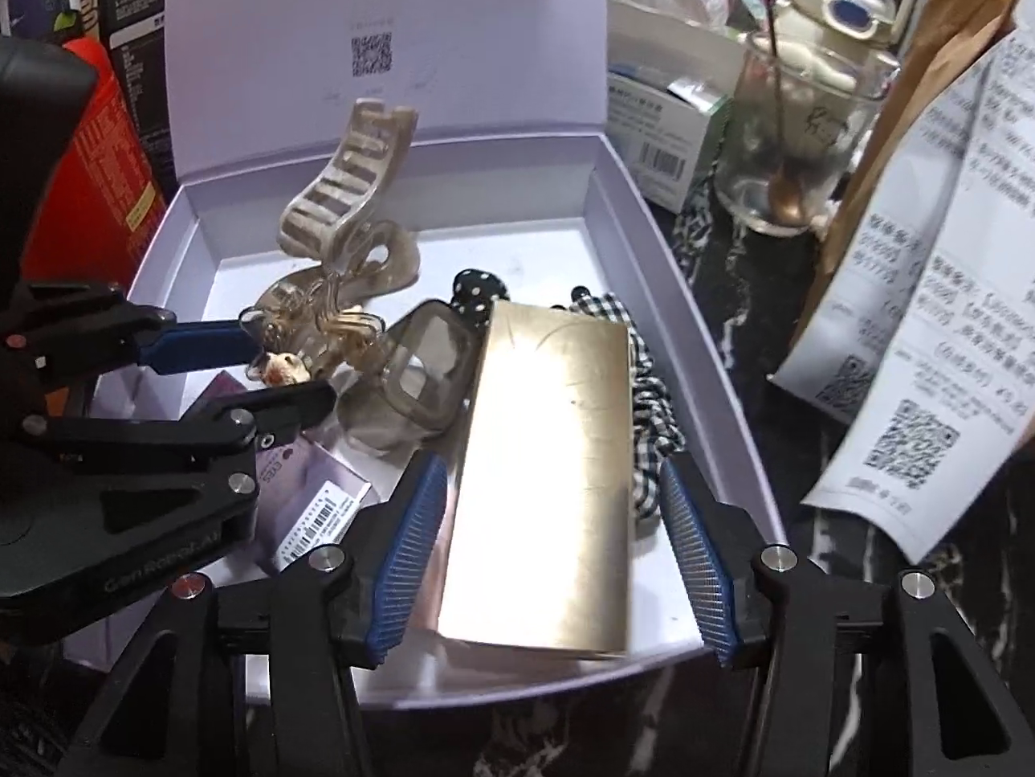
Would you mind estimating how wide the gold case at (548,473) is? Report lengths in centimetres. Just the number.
4.3
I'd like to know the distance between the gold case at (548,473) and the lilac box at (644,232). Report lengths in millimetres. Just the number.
114
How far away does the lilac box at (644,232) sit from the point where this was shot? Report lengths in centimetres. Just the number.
19.7
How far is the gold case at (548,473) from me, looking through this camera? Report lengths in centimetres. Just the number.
12.1
